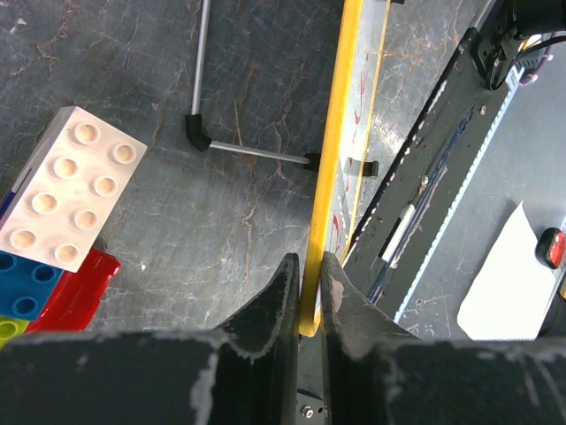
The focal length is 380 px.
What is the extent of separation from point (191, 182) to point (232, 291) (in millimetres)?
94

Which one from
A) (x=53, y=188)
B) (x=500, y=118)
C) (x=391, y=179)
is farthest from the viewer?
(x=500, y=118)

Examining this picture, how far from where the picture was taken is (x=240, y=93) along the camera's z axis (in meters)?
0.28

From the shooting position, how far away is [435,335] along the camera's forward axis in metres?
0.49

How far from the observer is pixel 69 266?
17.0 cm

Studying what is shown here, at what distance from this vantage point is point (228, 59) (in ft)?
0.88

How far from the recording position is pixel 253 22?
27.4cm

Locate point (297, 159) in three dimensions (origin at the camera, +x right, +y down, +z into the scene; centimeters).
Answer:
(1.3, -4.3, 31.5)

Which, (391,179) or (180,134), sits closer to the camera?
(180,134)

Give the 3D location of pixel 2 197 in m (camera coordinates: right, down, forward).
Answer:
(-0.150, -0.008, 0.217)

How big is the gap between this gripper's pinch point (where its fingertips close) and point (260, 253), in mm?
170

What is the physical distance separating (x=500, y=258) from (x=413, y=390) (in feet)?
2.01

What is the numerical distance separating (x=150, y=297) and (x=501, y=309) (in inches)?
21.76

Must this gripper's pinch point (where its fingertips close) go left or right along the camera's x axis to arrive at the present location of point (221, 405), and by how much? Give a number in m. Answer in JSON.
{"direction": "left", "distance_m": 0.016}

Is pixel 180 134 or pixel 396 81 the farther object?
pixel 396 81

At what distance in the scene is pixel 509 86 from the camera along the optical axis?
18.83 inches

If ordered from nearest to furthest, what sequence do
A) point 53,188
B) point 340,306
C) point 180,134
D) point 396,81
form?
point 340,306
point 53,188
point 180,134
point 396,81

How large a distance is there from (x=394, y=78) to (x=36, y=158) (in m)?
0.30

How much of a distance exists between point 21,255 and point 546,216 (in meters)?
0.73

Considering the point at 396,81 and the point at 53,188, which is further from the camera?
the point at 396,81

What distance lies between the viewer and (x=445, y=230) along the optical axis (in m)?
0.46

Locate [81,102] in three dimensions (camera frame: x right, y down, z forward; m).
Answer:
(-0.115, -0.063, 0.228)

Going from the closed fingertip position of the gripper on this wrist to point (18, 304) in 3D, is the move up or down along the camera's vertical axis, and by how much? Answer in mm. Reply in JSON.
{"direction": "down", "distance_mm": 22}

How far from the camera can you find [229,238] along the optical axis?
29.8cm

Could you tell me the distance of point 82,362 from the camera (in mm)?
35

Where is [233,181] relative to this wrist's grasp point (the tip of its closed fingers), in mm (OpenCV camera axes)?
(-47, -42, 141)

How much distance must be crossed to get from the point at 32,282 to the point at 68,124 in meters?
0.07
